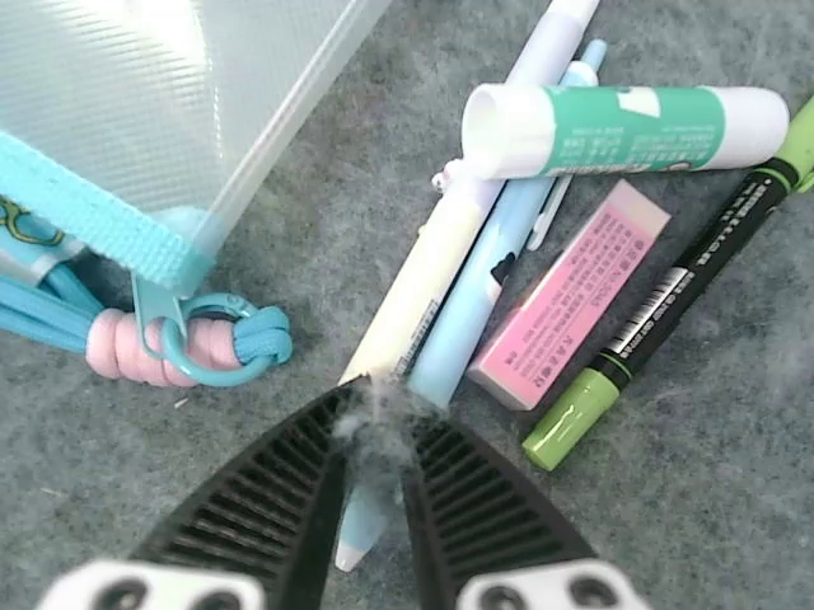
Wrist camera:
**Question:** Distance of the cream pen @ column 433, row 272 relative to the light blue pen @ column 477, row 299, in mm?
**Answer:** 12 millimeters.

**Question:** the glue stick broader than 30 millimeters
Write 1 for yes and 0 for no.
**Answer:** 0

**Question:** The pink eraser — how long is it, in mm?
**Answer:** 60 millimeters.

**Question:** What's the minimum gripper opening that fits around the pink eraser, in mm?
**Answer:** 17 millimeters.

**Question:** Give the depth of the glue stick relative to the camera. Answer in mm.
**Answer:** 127 millimeters.

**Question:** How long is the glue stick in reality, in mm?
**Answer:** 84 millimeters.

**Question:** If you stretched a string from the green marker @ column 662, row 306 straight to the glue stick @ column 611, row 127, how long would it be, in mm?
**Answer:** 46 millimeters.

